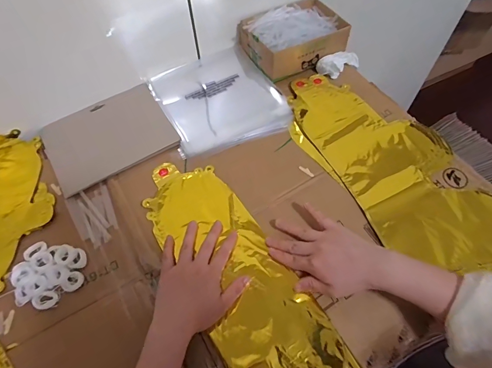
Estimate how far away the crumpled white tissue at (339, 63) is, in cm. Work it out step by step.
Opposite edges: (318, 73), (356, 53)
True span ≈ 8.5 cm
Span in pixels = sqrt((356 - 318)^2 + (73 - 53)^2) = 43 px
Focal length ≈ 330 px
Depth = focal length * true span / span in pixels = 330 * 8.5 / 43 = 65.2 cm
